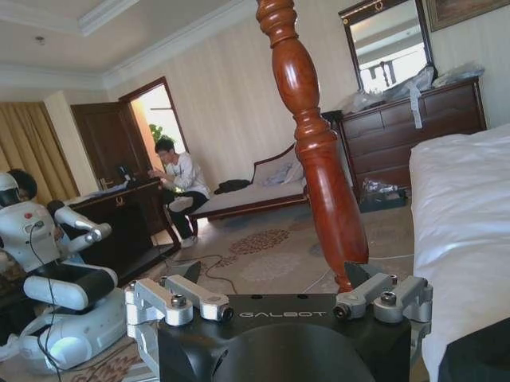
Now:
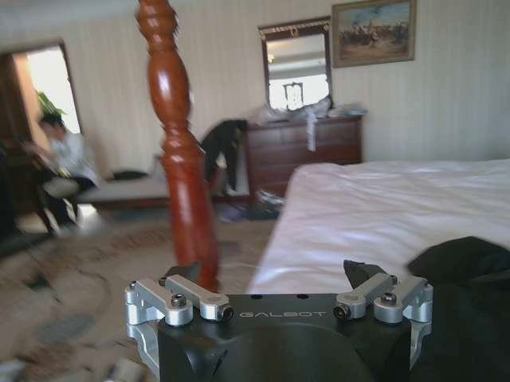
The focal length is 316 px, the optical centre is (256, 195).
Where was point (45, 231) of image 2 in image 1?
[172, 243]
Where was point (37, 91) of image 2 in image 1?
[149, 125]
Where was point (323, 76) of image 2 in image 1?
[419, 45]
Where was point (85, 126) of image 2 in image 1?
[190, 146]
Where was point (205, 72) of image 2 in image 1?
hidden
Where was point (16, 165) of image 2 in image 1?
[144, 189]
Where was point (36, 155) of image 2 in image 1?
[157, 178]
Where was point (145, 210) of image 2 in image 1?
[252, 216]
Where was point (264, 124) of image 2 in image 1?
[360, 111]
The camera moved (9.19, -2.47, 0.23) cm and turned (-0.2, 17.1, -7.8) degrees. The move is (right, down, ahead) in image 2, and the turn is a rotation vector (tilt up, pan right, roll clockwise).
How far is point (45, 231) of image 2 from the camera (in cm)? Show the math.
Match in image 1: (172, 243)
Lens distortion: small
Corrected for the turn = (172, 243) rotated by (0.2, -17.1, 7.8) degrees = (52, 228)
Disparity in x = 52 - 45 = 7 px, too small to triangulate
Depth by eye: about 303.1 cm
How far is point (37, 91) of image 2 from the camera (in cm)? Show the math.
Match in image 1: (149, 125)
Lens distortion: small
Corrected for the turn = (149, 125) rotated by (0.2, -17.1, 7.8) degrees = (42, 89)
Disparity in x = 42 - 37 = 5 px, too small to triangulate
Depth by eye: about 403.3 cm
